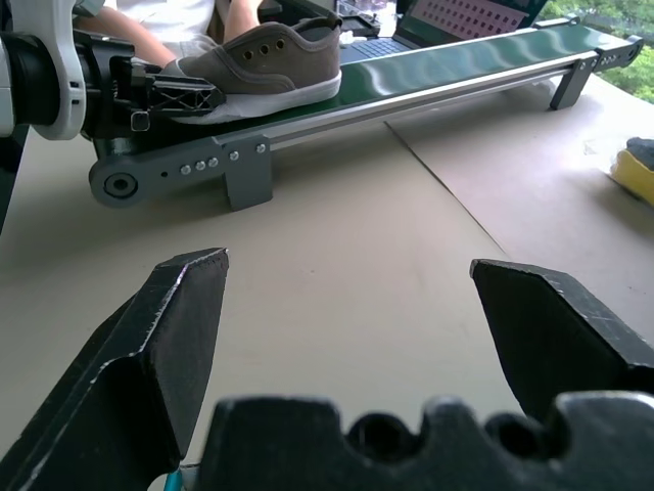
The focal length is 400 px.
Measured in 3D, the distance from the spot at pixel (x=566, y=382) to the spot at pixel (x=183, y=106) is 0.261 m.
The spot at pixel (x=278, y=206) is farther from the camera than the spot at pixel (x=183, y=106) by 0.088 m.
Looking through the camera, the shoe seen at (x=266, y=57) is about 0.286 m away.
